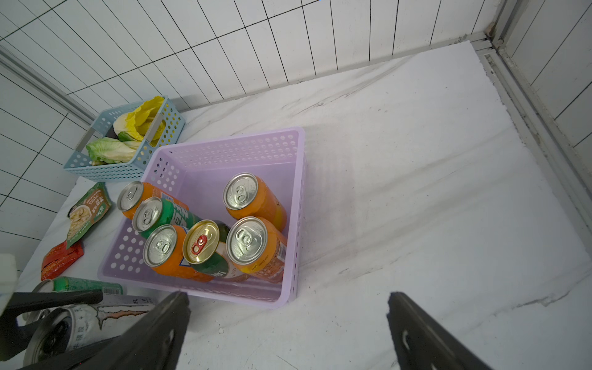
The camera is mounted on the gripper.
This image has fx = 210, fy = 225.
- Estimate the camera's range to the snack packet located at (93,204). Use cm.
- 55.2 cm.
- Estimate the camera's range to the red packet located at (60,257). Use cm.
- 50.1 cm.
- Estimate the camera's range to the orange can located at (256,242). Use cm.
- 24.3 cm.
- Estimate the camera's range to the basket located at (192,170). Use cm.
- 50.4 cm.
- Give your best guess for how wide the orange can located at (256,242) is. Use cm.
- 7.6 cm.
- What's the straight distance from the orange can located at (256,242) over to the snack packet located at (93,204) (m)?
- 0.571 m.
